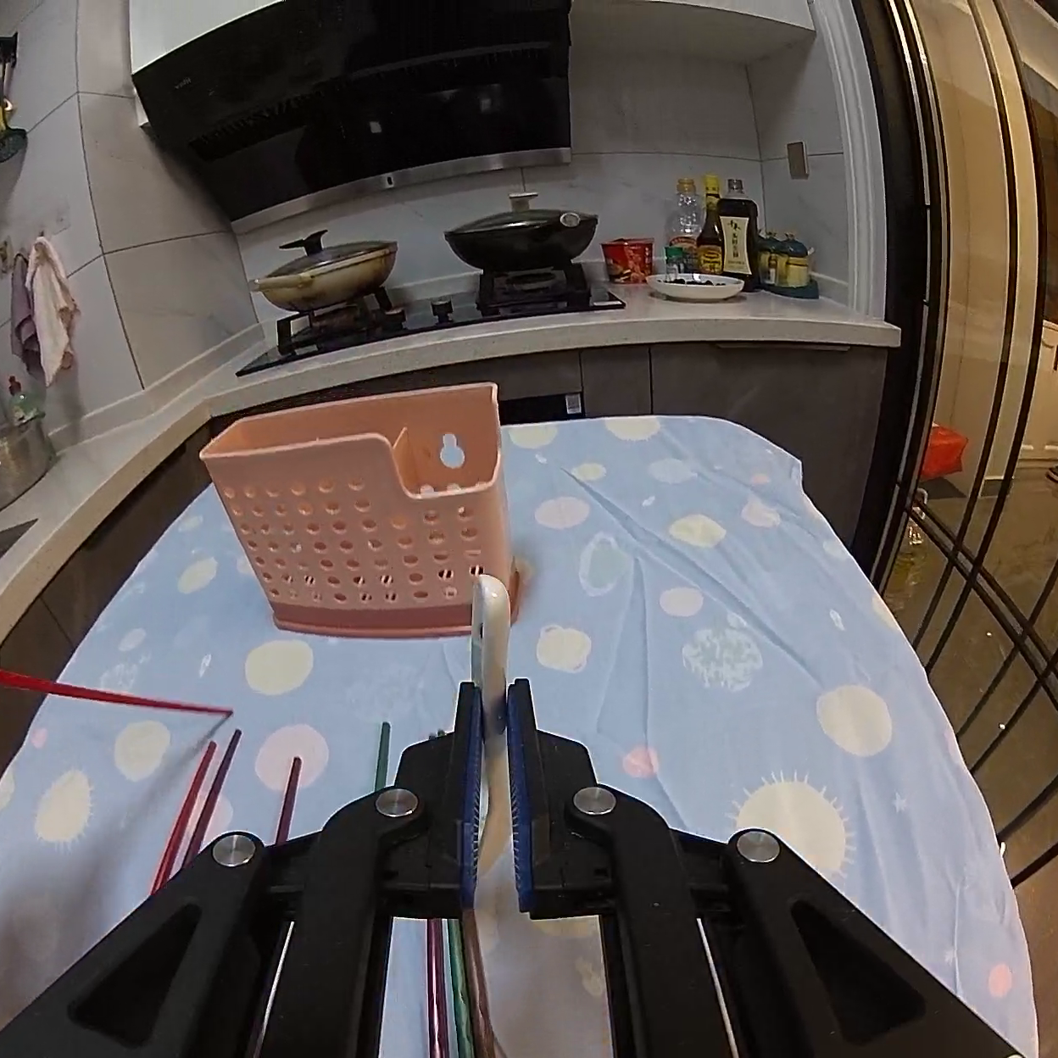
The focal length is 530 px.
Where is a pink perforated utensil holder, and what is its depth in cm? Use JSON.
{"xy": [367, 510], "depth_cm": 29.2}
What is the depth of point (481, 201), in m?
1.095
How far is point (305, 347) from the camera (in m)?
0.946
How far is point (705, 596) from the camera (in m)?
0.338
